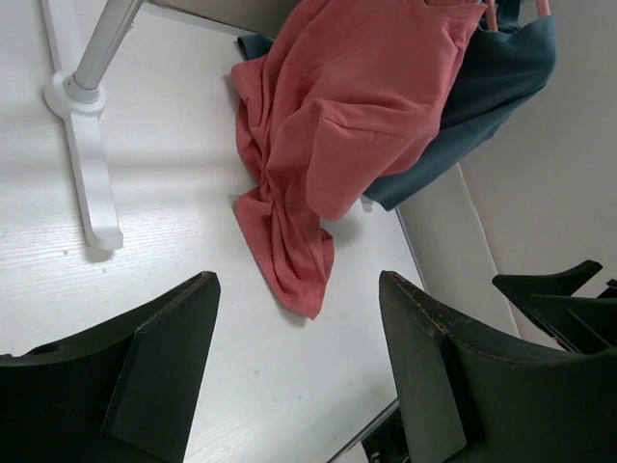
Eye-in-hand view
Seen from the camera, of the spot at column 512, row 256 and the spot at column 215, row 446 the further one is the spot at column 512, row 256.
The camera depth at the spot at column 136, row 56 is 0.51 m.
From the viewpoint of this photo, the spot at column 390, row 254 is 0.78 m away.
The spot at column 390, row 254 and the spot at column 512, row 256 are 0.24 m apart.
When the spot at column 10, row 179 and the spot at column 342, row 421 are compared by camera distance, the farther is the spot at column 342, row 421.
